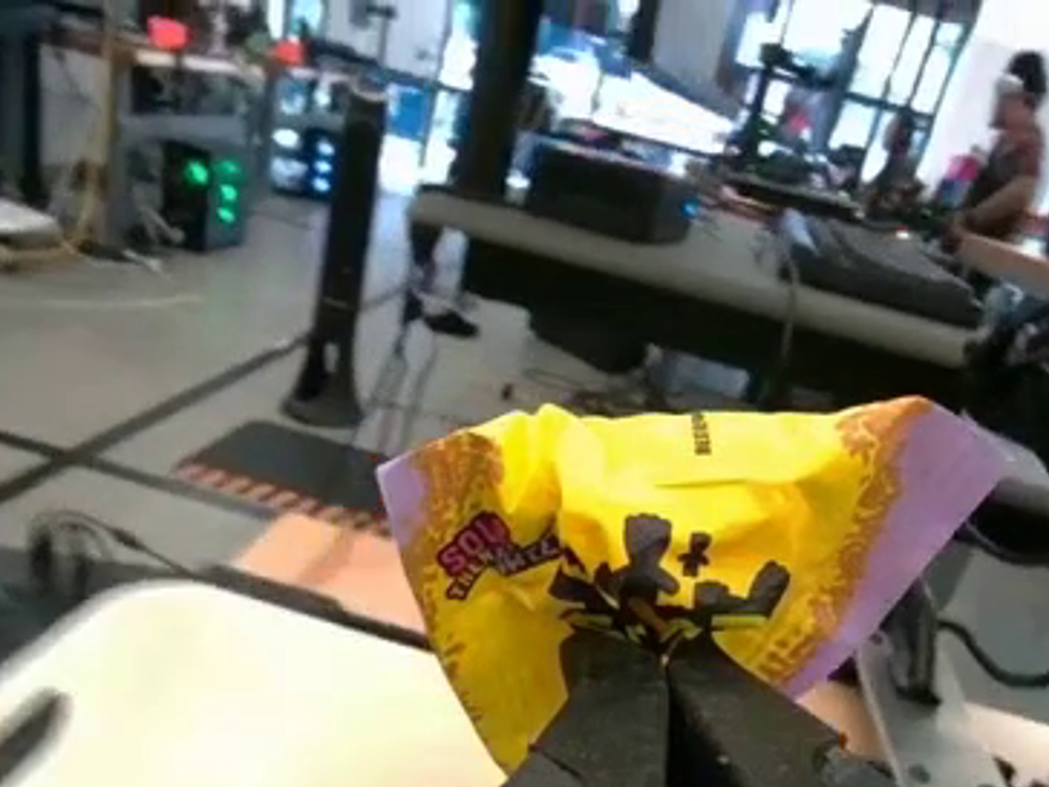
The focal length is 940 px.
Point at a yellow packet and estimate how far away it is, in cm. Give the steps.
Location: (655, 563)
Edge pixels: (423, 615), (998, 467)
Size in the image = √((998 − 423)² + (615 − 467)²) = 594 px
Actual size ≈ 6.7 cm
Depth = focal length × actual size ÷ size in the image = 940 × 6.7 ÷ 594 = 10.6 cm
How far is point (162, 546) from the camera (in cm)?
199.4
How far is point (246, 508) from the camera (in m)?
2.23
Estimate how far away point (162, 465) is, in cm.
231.9
